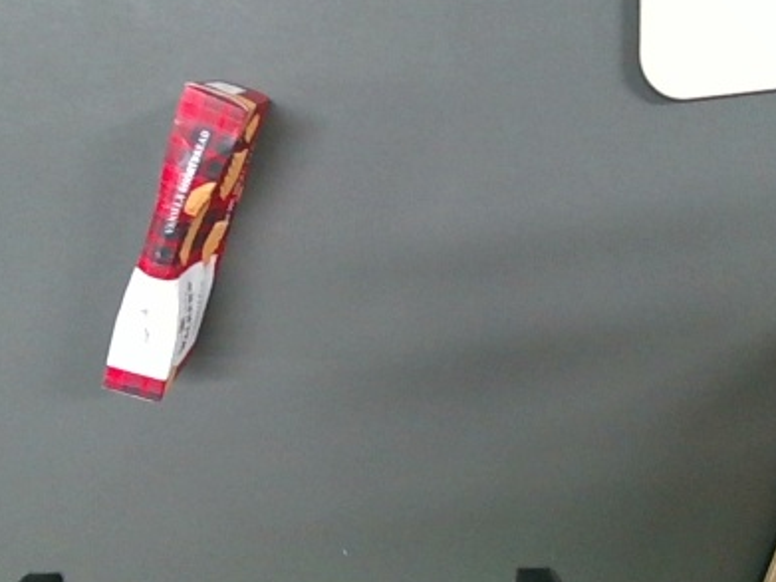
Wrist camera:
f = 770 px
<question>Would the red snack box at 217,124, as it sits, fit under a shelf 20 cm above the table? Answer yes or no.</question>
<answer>Yes</answer>
